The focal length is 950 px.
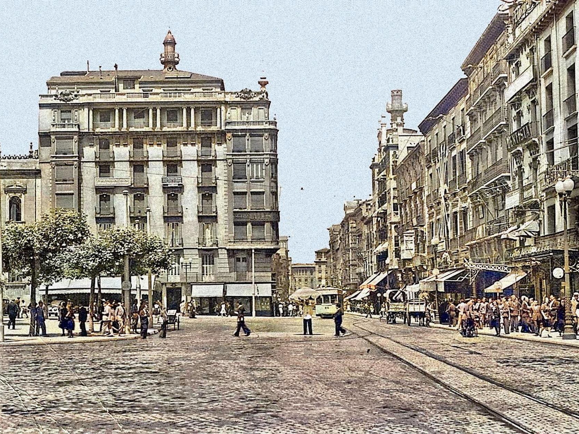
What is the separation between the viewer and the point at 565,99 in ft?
144

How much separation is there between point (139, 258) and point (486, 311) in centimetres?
2166

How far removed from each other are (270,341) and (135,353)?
7.38 metres

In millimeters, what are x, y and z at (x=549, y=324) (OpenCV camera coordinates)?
(9726, 4021, 35578)

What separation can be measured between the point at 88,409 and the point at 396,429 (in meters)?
5.21

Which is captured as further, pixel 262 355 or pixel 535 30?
pixel 535 30

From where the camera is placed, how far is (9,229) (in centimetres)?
5327

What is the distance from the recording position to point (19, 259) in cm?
5200

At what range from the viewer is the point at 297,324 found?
2387 inches

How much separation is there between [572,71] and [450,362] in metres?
24.7

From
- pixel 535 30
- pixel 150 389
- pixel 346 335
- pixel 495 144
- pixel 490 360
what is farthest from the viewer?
pixel 495 144

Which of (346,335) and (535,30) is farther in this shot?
(535,30)

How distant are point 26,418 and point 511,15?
43.9 meters

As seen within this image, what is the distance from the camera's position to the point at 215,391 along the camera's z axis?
16.8 meters

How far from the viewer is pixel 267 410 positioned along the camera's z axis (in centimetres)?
1391

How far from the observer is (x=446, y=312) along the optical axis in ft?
175

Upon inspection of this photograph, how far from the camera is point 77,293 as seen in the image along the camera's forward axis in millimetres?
78391

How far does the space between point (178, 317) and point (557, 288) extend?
68.5 ft

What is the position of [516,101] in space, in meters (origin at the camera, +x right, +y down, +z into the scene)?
(12.20, -6.24, 51.11)

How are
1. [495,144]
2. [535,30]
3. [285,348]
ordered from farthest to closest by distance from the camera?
[495,144] > [535,30] > [285,348]

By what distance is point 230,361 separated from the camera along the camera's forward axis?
80.8 feet

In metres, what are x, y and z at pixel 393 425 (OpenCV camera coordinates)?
(1.33, 2.67, 12.18)

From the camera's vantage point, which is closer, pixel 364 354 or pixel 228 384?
pixel 228 384
